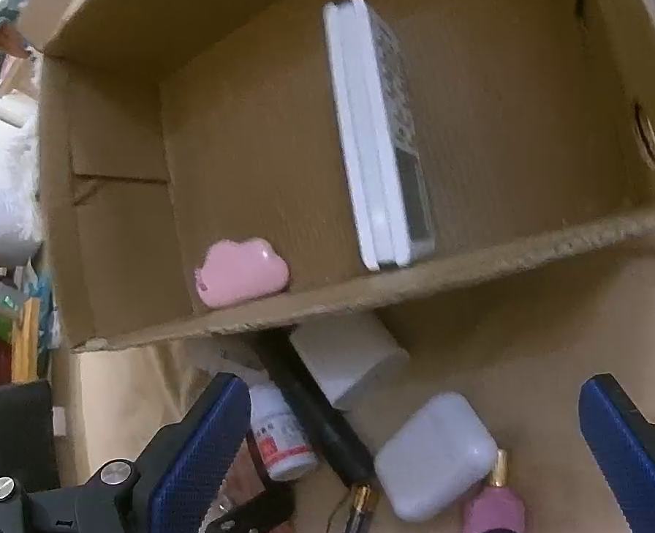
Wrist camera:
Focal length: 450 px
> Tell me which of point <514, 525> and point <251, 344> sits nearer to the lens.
point <514, 525>
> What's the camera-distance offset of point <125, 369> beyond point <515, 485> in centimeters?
16.3
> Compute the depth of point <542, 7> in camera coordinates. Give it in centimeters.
17.0
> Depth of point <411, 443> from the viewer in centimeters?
17.2
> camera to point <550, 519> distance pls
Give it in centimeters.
14.4
